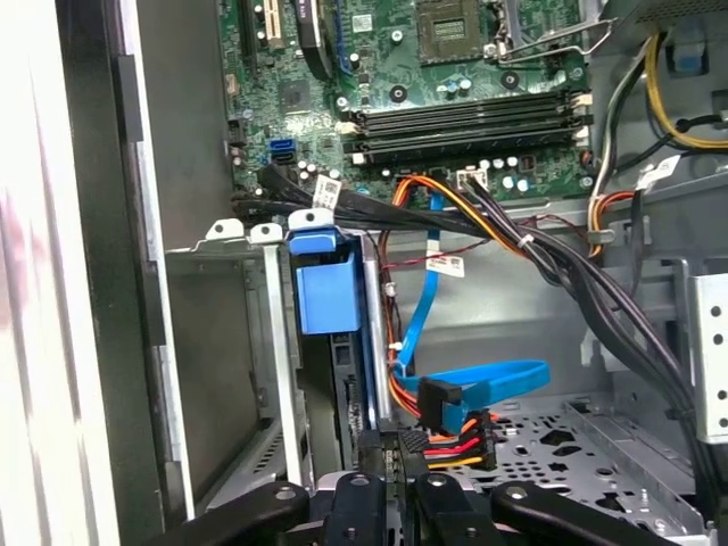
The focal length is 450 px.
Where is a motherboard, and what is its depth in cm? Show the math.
Position in the image: (367, 93)
Edges: (226, 100), (588, 100)
Span in pixels = 588 - 226 = 362 px
Actual span ≈ 24.0 cm
Depth = focal length × actual span / span in pixels = 450 × 24.0 / 362 = 29.8 cm
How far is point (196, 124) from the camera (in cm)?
25.3
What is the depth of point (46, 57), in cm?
34.7
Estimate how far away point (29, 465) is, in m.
0.359
